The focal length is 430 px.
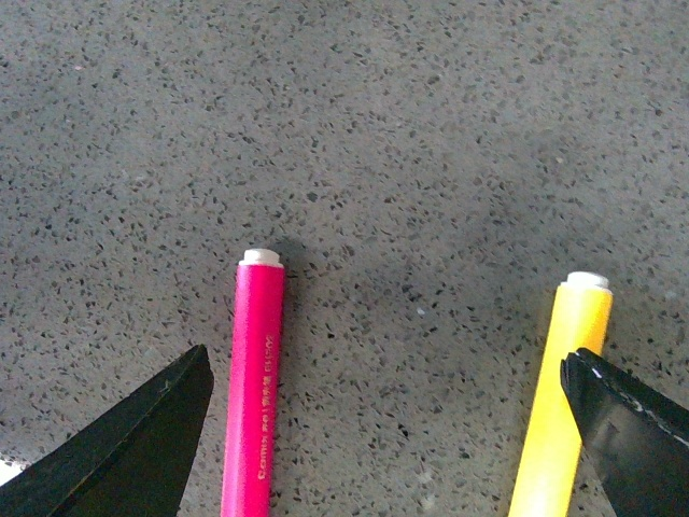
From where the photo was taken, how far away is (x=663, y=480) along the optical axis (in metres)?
0.072

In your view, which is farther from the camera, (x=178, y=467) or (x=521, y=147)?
(x=521, y=147)

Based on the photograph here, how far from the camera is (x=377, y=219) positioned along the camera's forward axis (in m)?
0.152

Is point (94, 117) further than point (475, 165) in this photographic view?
Yes

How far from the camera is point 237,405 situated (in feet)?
0.450

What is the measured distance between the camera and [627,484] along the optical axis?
80 mm

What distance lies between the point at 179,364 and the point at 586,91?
15.7 centimetres

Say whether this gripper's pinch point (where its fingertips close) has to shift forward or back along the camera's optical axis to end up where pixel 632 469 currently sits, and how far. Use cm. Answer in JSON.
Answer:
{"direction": "back", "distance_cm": 2.2}

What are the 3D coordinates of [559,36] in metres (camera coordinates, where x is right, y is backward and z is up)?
(0.078, -0.154, 0.083)

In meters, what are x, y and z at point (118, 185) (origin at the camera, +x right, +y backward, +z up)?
(-0.089, -0.168, 0.031)

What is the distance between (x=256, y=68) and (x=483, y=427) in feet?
0.507

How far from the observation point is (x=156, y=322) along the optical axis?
0.157 metres

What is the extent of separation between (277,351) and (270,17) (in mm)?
131

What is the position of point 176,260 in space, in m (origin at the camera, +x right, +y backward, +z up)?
(-0.063, -0.160, 0.001)

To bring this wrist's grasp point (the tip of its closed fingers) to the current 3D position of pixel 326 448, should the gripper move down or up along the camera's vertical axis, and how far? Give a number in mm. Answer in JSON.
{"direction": "down", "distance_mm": 39}

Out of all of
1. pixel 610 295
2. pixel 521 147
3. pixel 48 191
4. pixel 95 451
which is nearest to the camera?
pixel 95 451

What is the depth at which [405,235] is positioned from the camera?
0.492ft

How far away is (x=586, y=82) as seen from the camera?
0.150 meters

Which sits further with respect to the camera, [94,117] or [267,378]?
[94,117]

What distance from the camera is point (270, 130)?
162 millimetres

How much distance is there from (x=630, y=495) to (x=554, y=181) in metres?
0.100

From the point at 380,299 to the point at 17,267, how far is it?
14.4 centimetres

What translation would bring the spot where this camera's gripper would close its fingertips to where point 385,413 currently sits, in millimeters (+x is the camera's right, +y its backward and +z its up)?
(6, -41, -27)

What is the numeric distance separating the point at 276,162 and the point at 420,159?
0.053m

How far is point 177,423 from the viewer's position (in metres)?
0.083

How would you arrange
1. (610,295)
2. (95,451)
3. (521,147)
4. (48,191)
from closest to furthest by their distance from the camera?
(95,451) → (610,295) → (521,147) → (48,191)

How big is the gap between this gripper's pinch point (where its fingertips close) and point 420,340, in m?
0.047
